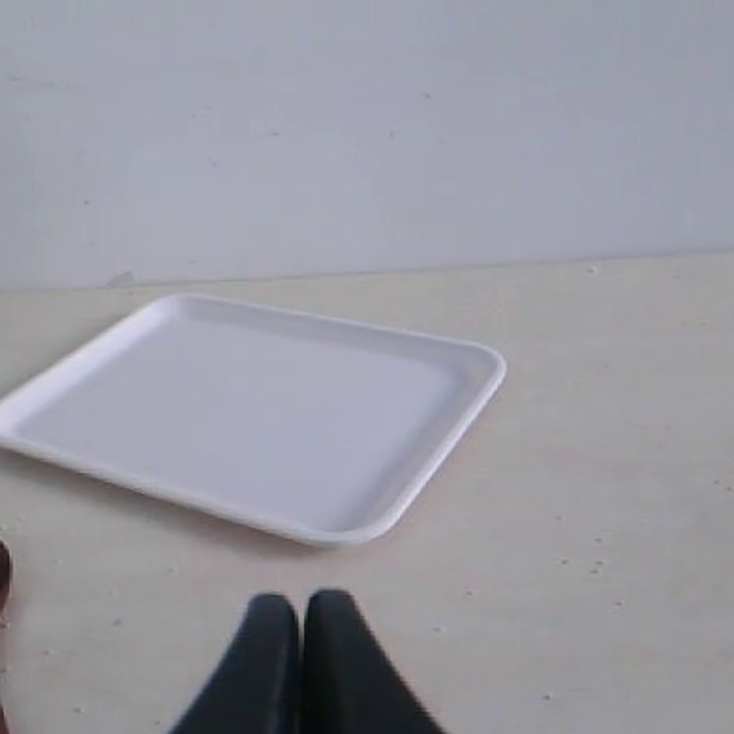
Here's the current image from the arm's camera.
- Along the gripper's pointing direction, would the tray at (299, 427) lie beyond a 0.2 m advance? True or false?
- true
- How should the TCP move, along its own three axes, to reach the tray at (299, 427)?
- right 0.001 m, then down 0.115 m, then forward 0.374 m
